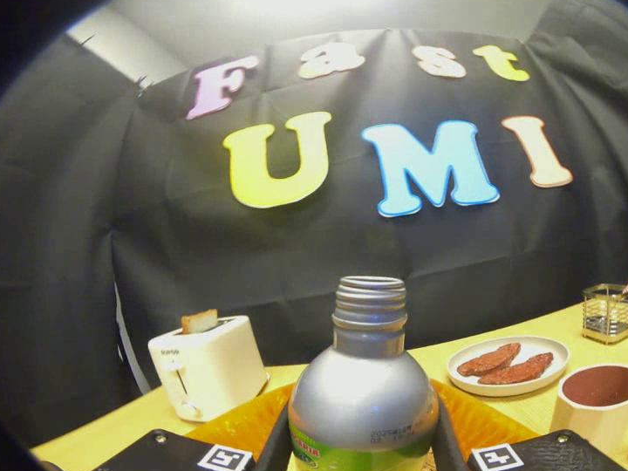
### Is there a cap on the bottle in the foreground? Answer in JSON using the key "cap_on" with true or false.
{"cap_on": false}

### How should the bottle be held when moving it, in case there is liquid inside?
Keep it upright and grip firmly.

### Could you check if the white plate at [508, 365] is closer to the camera than 0.7 meters?
Yes.

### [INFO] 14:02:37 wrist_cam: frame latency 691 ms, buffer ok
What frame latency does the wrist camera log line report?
The log line reports a frame latency of 691 ms.

### Tell me how far it is between the white toaster at [208, 373] and the orange dish at [488, 422].
About 0.337 meters.

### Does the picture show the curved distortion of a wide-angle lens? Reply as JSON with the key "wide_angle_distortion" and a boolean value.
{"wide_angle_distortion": true}

### Which has the lower depth value, the white toaster at [208, 373] or the orange dish at [488, 422]?
The nearer one is the orange dish.

### Tell me how far into the scene the silver bottle at [360, 408] sits, measured from the camera.
0.080 meters, roughly.

